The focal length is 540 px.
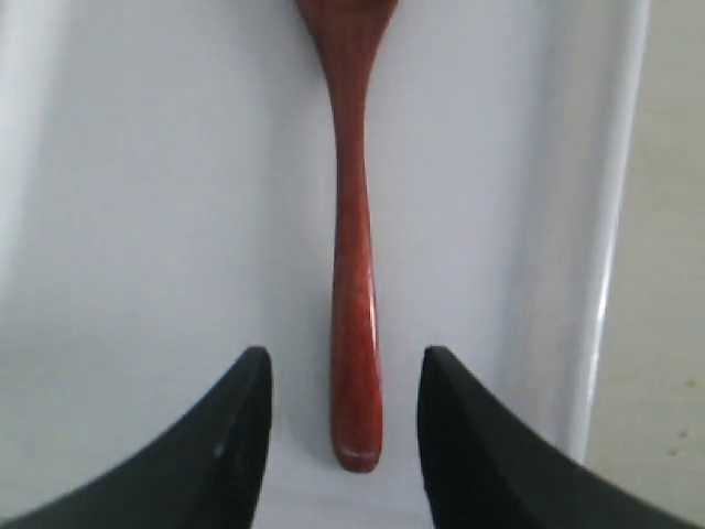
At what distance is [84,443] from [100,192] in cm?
7.9

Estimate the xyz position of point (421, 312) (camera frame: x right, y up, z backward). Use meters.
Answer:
(0.023, -0.023, -0.172)

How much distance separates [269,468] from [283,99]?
0.384 feet

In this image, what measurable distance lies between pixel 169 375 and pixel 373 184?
0.292 ft

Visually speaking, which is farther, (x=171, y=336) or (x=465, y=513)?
(x=171, y=336)

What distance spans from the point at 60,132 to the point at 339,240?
0.323 ft

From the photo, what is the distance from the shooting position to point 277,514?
0.17 m

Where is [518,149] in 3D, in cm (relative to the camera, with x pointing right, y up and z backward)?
(5.4, 2.9, -17.5)

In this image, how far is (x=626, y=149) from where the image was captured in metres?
0.17

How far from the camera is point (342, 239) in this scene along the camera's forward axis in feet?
0.55

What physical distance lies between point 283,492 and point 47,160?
130 mm

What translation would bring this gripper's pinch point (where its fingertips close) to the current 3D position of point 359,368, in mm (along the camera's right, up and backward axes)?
(3, -6, -43)

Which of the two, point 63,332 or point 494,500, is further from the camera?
point 63,332

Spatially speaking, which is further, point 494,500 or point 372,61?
point 372,61

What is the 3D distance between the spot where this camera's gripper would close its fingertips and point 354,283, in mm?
49

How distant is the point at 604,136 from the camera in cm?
17.1

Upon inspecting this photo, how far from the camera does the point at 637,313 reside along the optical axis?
0.560 feet

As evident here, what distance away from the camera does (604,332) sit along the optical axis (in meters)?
0.17

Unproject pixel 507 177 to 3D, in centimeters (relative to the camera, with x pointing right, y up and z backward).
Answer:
(5.0, 2.0, -17.4)

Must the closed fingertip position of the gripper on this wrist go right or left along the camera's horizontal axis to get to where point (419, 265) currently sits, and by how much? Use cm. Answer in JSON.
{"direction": "right", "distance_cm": 2.3}

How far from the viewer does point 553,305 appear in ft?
0.56

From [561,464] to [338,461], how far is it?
0.10 m

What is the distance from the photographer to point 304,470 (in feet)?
0.55

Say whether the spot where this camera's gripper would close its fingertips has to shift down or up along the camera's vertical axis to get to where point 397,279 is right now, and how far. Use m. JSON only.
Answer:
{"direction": "up", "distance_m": 0.020}

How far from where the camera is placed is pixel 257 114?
0.583ft
